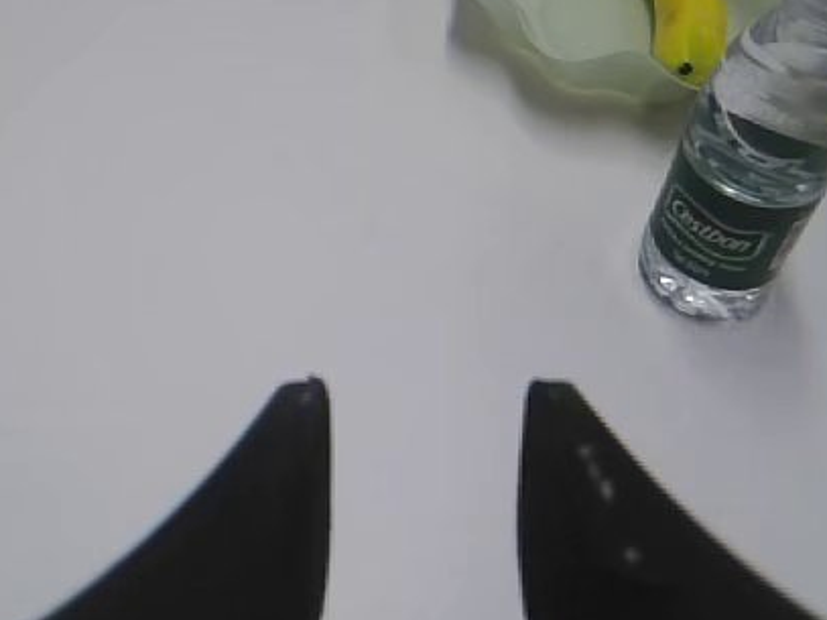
What's the camera's distance to the bottle?
[A] 74 centimetres
[B] 51 centimetres
[C] 35 centimetres
-> C
Sideways, where's the bottle compared to the fingertips?
[A] left by 13 centimetres
[B] right by 13 centimetres
-> B
